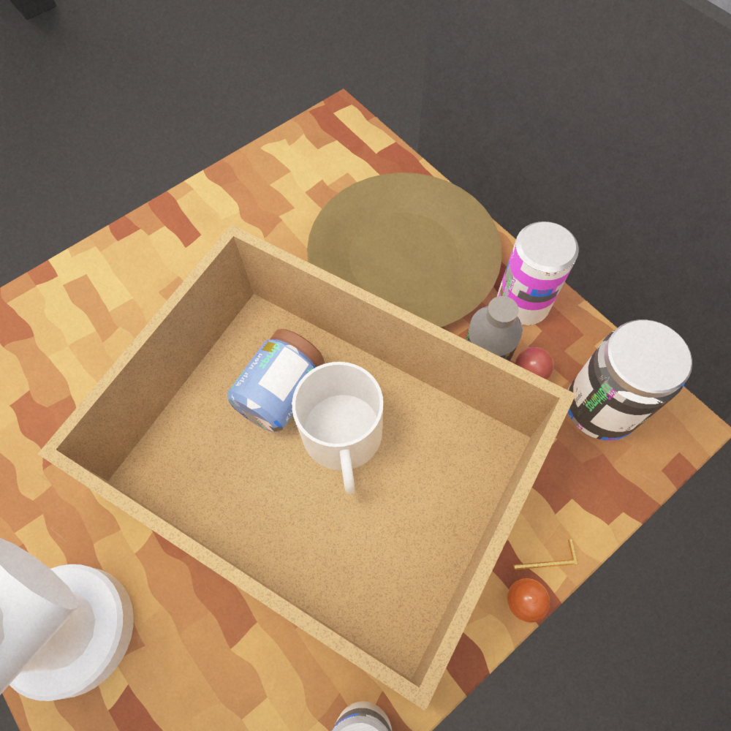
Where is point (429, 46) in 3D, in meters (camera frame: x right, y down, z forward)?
(0.105, -0.522, 0.972)

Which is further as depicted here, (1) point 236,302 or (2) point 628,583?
(2) point 628,583

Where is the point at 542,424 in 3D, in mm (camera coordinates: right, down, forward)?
(179, 60, 603)

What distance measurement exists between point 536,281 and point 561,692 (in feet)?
3.164

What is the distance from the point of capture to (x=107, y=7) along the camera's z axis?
214.6 centimetres

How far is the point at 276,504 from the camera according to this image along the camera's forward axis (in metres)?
0.635

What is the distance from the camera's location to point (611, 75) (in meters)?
0.734

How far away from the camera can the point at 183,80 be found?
1979 mm

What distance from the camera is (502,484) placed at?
640 millimetres

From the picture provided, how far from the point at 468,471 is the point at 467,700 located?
31.16 inches

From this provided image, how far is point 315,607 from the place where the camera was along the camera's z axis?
59.1 centimetres

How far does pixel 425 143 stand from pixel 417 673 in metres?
0.938

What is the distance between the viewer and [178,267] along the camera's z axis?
0.771 m

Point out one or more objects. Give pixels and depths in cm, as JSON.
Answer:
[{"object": "hex key", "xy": [551, 563], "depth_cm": 60.3}, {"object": "mug", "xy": [339, 417], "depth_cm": 67.2}]

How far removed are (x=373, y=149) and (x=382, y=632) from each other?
2.076 ft

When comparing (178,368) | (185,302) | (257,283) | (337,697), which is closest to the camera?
(337,697)

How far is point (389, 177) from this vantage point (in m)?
0.801

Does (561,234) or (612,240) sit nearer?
(561,234)
